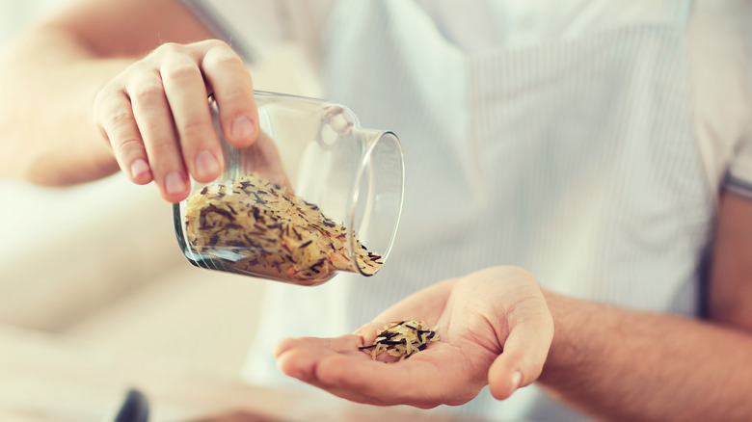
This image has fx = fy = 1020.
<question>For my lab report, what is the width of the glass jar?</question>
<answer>About 11.0 cm.</answer>
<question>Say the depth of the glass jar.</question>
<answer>About 56.1 cm.</answer>
